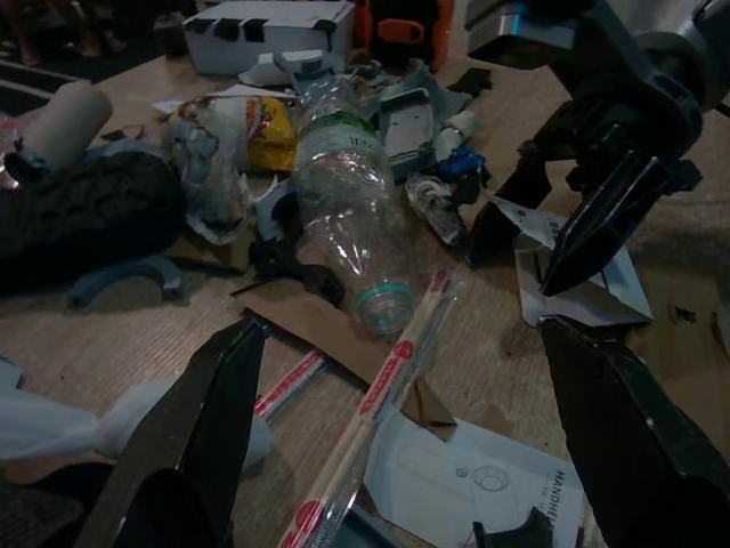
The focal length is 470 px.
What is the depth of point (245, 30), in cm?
47.9
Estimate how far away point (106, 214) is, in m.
0.26
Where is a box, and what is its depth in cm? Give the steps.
Location: (226, 37)
Edge pixels: (186, 38), (350, 38)
Apparent size = 350 - 186 = 164 px
Physical size ≈ 17.7 cm
Depth = focal length × physical size / apparent size = 470 × 17.7 / 164 = 50.7 cm
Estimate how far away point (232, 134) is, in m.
0.34
